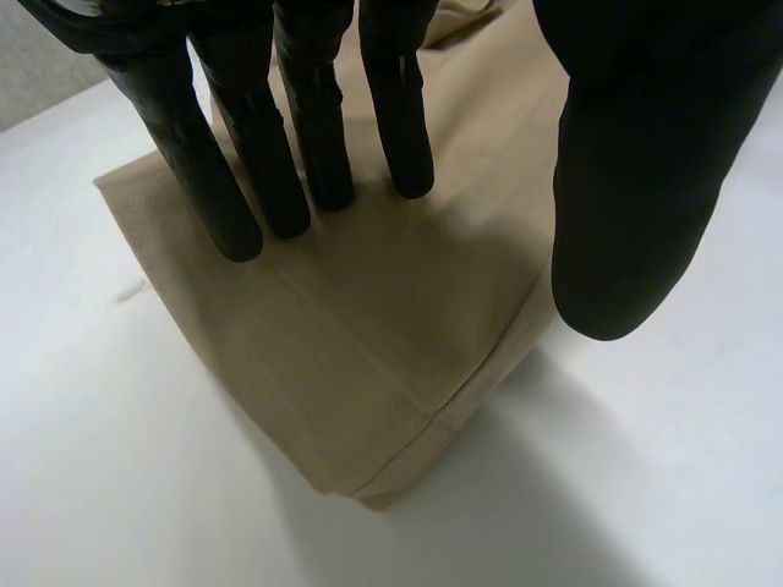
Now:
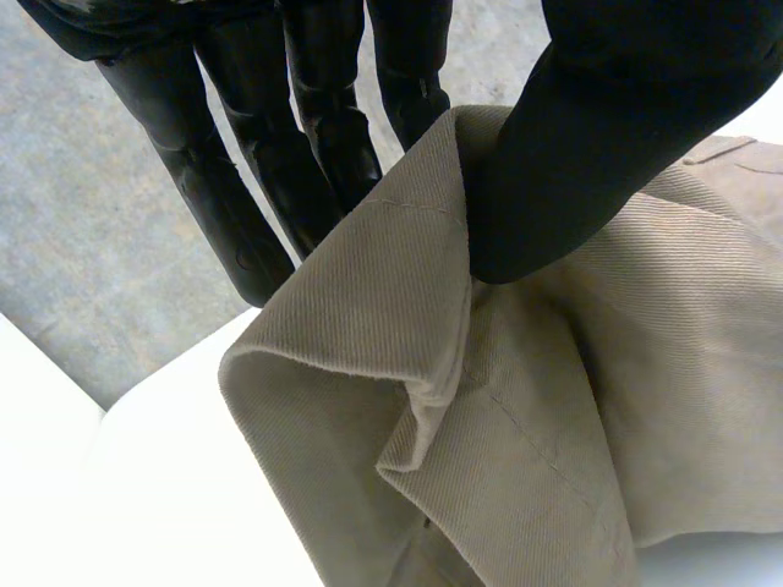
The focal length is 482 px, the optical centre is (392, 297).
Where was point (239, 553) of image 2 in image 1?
[60, 252]
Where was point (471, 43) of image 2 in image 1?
out of view
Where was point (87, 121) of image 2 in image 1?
out of view
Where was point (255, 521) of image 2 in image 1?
[78, 230]
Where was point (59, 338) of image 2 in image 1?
out of view
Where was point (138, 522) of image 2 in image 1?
out of view
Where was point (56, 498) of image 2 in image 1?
out of view
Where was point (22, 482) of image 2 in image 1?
out of view
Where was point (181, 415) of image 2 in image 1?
[14, 168]
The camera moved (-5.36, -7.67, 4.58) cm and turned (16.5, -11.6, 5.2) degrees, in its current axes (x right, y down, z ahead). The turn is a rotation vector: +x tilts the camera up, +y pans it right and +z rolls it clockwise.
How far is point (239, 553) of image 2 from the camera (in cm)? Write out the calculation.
Match in image 1: (60, 252)
Lens distortion: small
Without the rotation = (60, 252) rotated by (-16.5, 11.6, -5.2) degrees = (186, 414)
Parallax in y = 414 - 553 = -139 px
Pixels from centre = 414 - 297 = 117 px
Depth = (focal length * move down - pixels from centre * move ahead) / parallax = (482 * (-7.67) - 117 * 4.58) / (-139) = (-3696.94 - 535.86) / (-139) = -4232.8 / (-139) = 30.5 cm
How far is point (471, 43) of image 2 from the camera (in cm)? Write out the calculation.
Match in image 1: out of view, so can't triangulate
Depth ~ 74.1 cm
